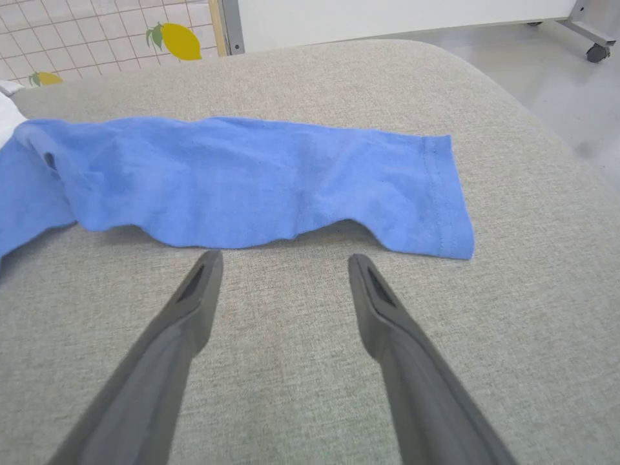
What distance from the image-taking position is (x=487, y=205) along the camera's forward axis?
220 mm

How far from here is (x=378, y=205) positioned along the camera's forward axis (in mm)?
194

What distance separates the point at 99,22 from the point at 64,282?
746 millimetres

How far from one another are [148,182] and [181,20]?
67.8 centimetres

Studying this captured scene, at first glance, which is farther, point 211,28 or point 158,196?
point 211,28

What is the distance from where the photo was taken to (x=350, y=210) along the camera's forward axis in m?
0.18

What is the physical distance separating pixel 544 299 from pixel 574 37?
4.518 ft

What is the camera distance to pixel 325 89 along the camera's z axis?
284mm

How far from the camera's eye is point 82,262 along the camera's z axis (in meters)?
0.17

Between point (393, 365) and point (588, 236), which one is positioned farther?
point (588, 236)

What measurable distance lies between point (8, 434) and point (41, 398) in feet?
0.06

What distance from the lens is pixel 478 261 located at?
19.1 centimetres

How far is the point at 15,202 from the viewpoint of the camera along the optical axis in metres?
0.18

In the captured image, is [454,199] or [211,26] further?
[211,26]

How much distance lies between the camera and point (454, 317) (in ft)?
0.55

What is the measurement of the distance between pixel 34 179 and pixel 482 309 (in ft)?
0.93

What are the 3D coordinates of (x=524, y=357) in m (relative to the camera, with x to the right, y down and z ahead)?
(0.100, 0.059, 0.158)

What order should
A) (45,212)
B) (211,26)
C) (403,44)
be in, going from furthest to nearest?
(211,26)
(403,44)
(45,212)

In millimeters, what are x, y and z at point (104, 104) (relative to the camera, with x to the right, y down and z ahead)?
(-183, -115, 263)

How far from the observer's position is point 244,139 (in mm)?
217

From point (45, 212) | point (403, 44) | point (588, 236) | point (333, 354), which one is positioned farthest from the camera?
point (403, 44)

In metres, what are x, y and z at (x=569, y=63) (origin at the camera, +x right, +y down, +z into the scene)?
(0.775, -0.506, 1.000)

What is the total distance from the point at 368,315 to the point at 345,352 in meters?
0.07
